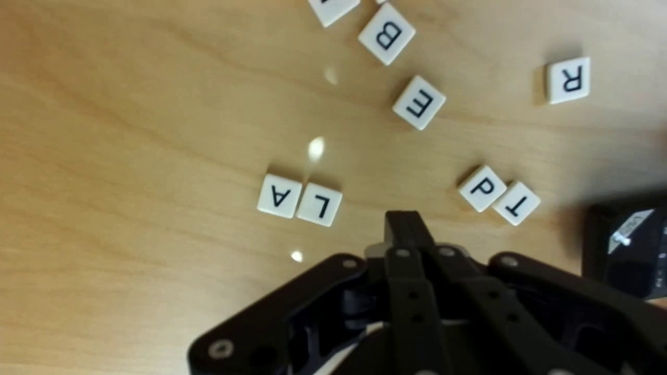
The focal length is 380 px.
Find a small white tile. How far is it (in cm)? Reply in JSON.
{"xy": [387, 33], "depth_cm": 16.7}
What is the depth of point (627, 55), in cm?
18.2
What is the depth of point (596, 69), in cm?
18.3
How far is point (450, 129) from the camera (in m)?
0.188
